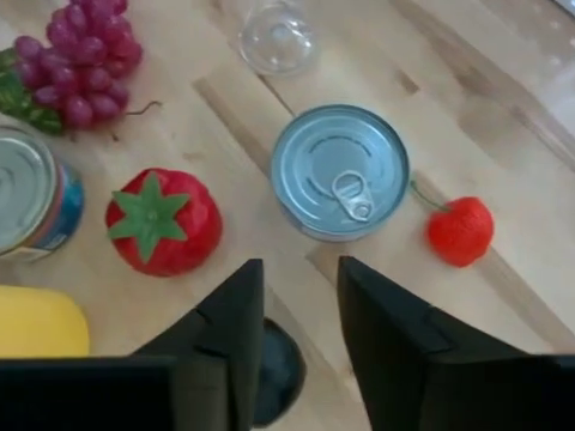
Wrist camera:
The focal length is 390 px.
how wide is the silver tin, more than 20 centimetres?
no

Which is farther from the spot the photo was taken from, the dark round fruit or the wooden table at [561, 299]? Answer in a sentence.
Of the dark round fruit and the wooden table, the camera is farther from the wooden table.

